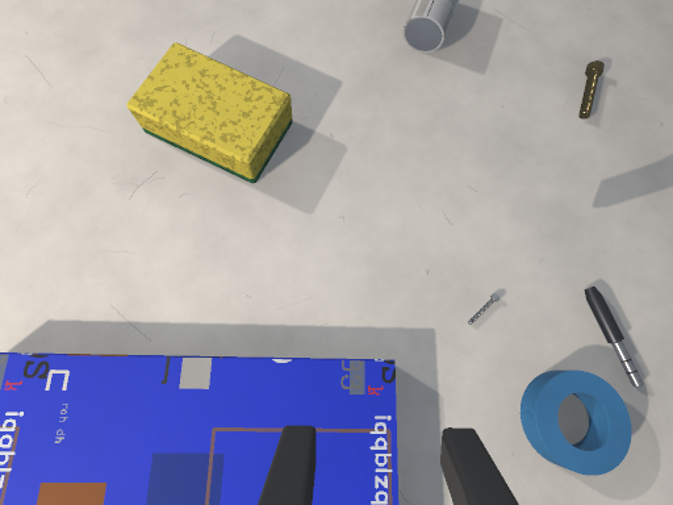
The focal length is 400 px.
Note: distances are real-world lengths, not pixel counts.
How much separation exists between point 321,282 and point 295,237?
36mm

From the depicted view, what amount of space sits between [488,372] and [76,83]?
359 millimetres

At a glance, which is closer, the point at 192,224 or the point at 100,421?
the point at 100,421

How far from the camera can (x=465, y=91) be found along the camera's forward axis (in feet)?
1.039

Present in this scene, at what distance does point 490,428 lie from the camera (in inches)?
9.72

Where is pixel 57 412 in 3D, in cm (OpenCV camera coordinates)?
(-15.0, 8.6, 21.3)

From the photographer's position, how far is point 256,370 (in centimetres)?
22.5

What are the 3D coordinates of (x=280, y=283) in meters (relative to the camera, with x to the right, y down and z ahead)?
(-0.037, 0.021, 0.264)

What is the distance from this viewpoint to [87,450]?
0.685 feet

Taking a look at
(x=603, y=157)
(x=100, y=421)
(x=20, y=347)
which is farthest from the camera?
(x=603, y=157)

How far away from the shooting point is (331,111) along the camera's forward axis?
304 mm

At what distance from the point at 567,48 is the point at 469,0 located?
92 mm

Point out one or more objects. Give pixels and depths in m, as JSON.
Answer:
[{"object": "battery", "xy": [429, 24], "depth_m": 0.298}, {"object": "sponge", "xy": [213, 112], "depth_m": 0.261}, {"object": "bolt", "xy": [484, 308], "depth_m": 0.264}, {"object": "plug", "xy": [611, 333], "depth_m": 0.260}]

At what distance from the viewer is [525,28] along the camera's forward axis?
13.33 inches

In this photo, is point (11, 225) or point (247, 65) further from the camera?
point (247, 65)

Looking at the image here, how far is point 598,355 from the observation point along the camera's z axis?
0.264m

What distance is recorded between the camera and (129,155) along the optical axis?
0.283 m

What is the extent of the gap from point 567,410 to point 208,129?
293 mm
